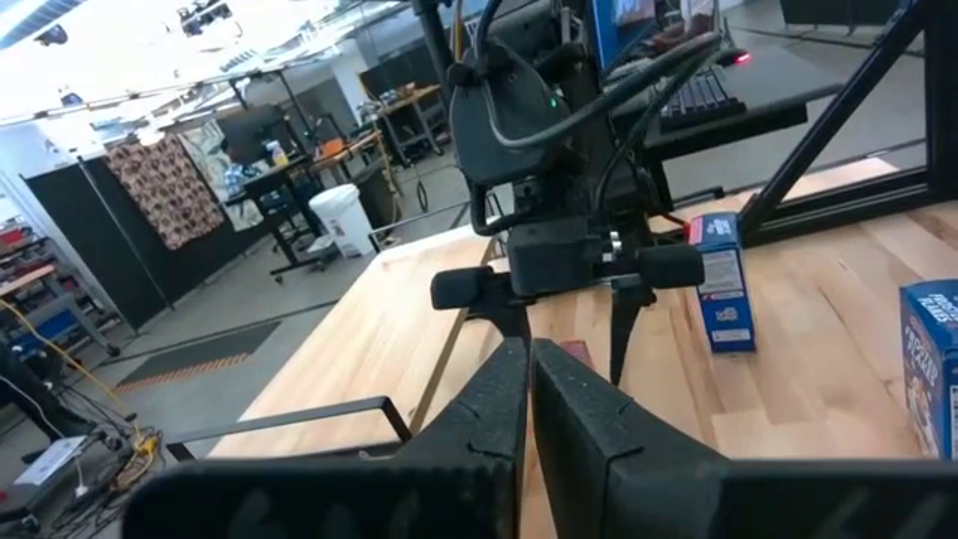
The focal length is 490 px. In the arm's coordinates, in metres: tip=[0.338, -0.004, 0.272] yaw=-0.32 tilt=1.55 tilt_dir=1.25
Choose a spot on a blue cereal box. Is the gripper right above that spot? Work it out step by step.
Blue cereal box: pixel (930, 298)
Going straight down, the gripper lands: below the picture
Gap right in the picture: about 0.221 m
Gap up in the picture: about 0.166 m
Picture right, in the arm's axes = (cos(yaw), sin(yaw)) = (cos(-0.32), sin(-0.32)) = (0.949, -0.315)
Picture up, in the arm's axes = (-sin(yaw), cos(yaw)) = (0.315, 0.949)
Move = gap right * picture right + gap up * picture up = 0.221 * (0.949, -0.315) + 0.166 * (0.315, 0.949) = (0.262, 0.088) m
Goal = tip + move = (0.338, -0.004) + (0.262, 0.088) = (0.600, 0.084) m
Length of the move = sqrt(0.262^2 + 0.088^2) = 0.276 m
Lined up (within 0.02 m)? 0.276 >= 0.02, so no
